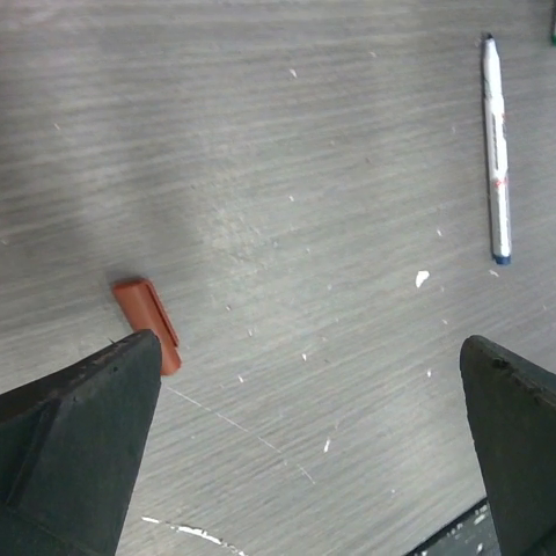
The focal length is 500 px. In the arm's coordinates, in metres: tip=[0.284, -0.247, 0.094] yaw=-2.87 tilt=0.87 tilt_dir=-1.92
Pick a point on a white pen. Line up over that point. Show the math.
White pen: at (492, 64)
Spot straight below the gripper: (206, 292)
Offset right in the image ≈ 0.161 m
Offset up in the image ≈ 0.108 m
Image right, in the arm's axes = (cos(yaw), sin(yaw)) = (cos(-2.87), sin(-2.87)) = (-0.963, -0.268)
Image up, in the arm's axes = (-sin(yaw), cos(yaw)) = (0.268, -0.963)
Move = offset right × image right + offset up × image up = 0.161 × (-0.963, -0.268) + 0.108 × (0.268, -0.963) = (-0.126, -0.147) m
Target = tip + move = (0.284, -0.247) + (-0.126, -0.147) = (0.158, -0.394) m
Length of the move = √((-0.126)² + (-0.147)²) = 0.194 m
Already lined up (within 0.02 m)? 0.194 ≥ 0.02, so no
